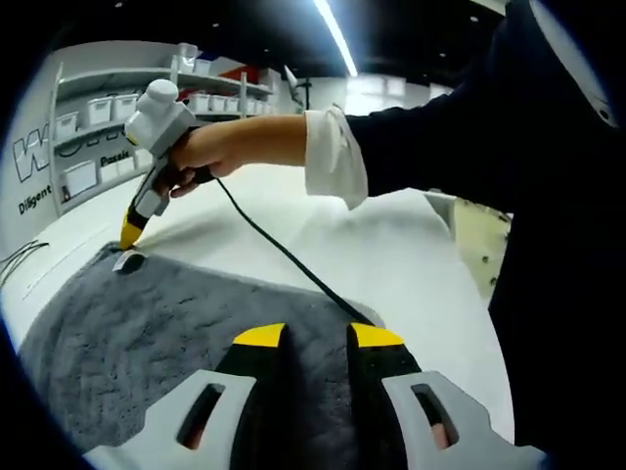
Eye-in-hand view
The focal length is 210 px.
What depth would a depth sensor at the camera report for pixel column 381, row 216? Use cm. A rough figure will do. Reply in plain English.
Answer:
That's 31 cm.
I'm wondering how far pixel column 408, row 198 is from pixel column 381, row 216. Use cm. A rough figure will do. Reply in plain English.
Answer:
It comes to 15 cm.
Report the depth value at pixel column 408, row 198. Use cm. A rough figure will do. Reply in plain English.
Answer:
Its depth is about 41 cm.
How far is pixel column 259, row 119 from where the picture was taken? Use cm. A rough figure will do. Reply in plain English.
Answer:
Pixel column 259, row 119 sits about 20 cm away.
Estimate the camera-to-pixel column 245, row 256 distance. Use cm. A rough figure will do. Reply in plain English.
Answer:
I'd say 21 cm.
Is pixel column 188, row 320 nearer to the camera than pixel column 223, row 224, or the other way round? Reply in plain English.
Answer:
Pixel column 188, row 320, I think.
